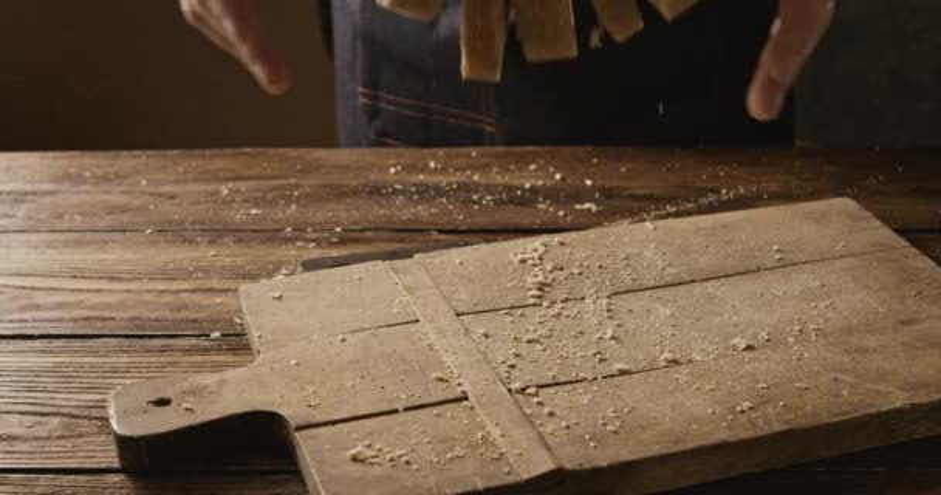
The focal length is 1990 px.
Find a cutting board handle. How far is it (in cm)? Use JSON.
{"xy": [178, 410], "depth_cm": 142.5}
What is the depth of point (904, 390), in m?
1.429
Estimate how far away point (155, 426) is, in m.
1.408
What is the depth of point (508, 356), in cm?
147.1
